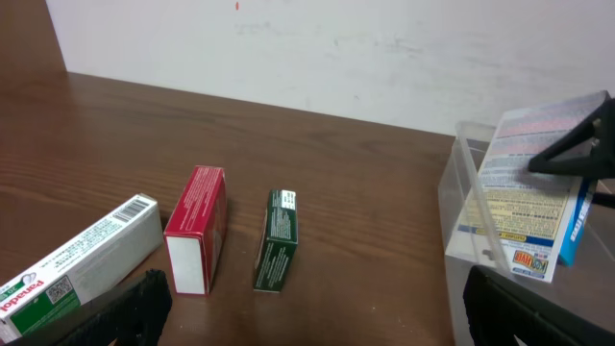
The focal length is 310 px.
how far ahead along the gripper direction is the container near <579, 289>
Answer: 16.4 cm
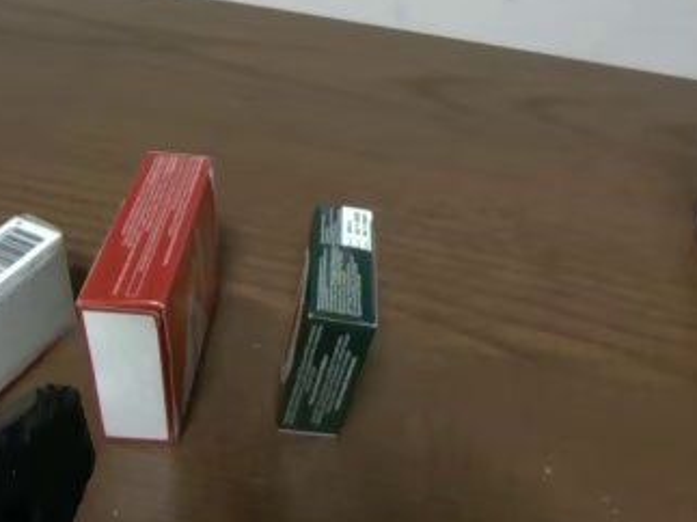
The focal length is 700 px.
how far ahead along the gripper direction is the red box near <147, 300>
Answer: 11.0 cm
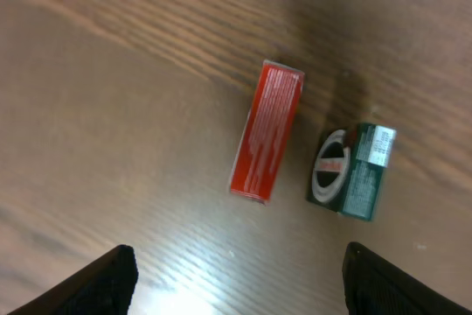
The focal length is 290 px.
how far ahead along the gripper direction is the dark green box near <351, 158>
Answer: 9.4 cm
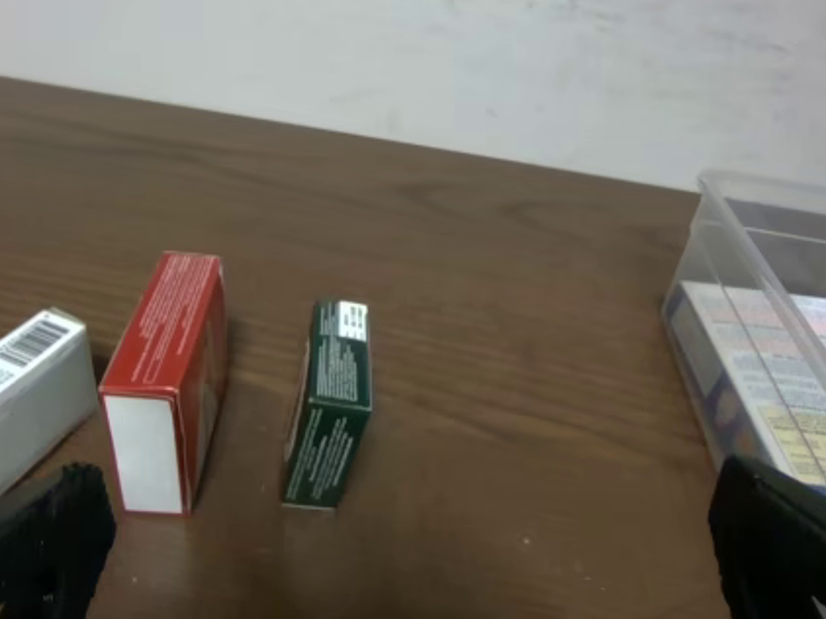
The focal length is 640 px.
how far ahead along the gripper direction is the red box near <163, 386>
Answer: 11.0 cm
